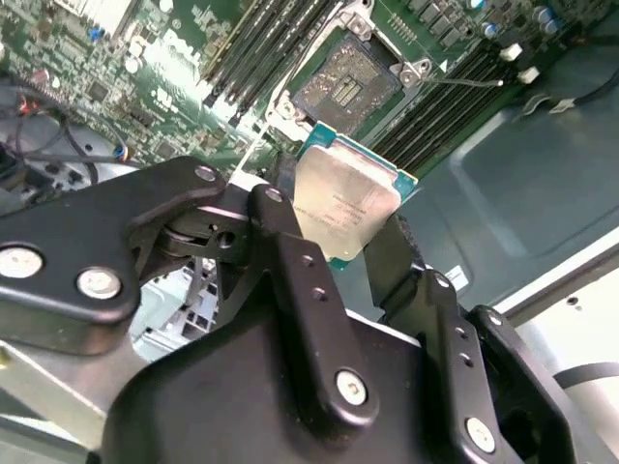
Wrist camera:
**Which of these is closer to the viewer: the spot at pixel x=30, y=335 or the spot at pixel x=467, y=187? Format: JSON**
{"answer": "spot at pixel x=30, y=335"}

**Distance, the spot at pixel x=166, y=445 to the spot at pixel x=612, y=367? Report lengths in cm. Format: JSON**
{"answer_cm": 37.6}

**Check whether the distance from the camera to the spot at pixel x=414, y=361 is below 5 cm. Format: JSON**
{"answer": false}

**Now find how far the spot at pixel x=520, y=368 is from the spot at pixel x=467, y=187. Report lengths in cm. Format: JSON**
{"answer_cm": 18.1}

